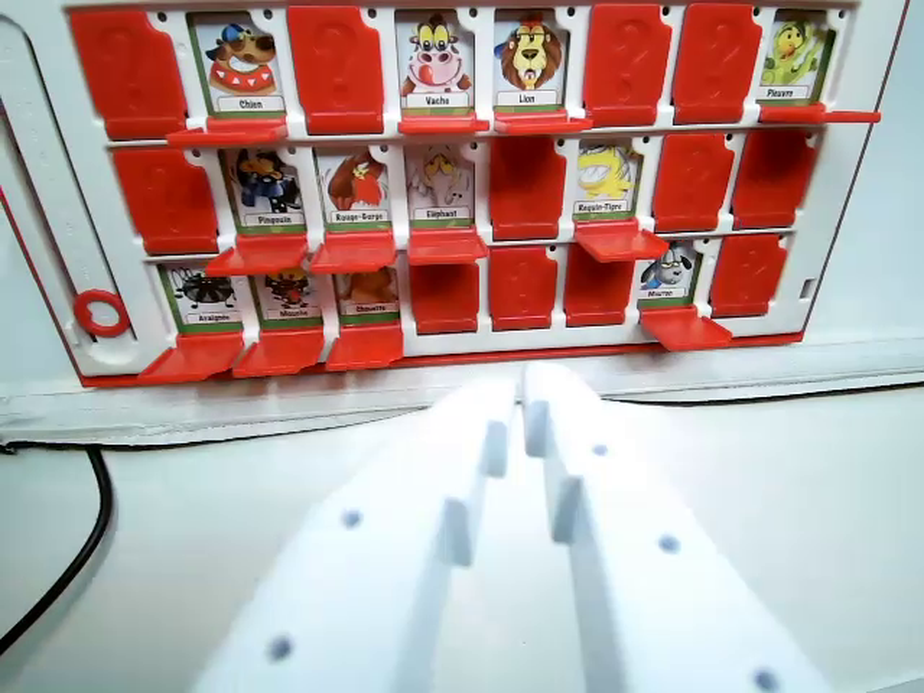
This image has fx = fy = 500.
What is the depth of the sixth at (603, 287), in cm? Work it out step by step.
Real size: about 2.8 cm
Opposite edges: (566, 285), (629, 290)
Size in pixels = sqrt((629 - 566)^2 + (290 - 285)^2) = 63 px
Distance = focal length * real size / size in pixels = 500 * 2.8 / 63 = 22.2 cm
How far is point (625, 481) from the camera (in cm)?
7.0
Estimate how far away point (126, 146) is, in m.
0.17
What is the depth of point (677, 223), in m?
0.20
